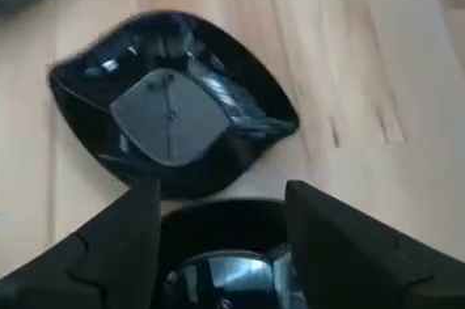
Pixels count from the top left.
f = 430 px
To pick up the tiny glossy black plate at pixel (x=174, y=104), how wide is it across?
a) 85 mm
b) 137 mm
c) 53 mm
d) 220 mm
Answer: a
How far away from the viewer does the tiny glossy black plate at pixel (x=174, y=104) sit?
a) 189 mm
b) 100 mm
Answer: a
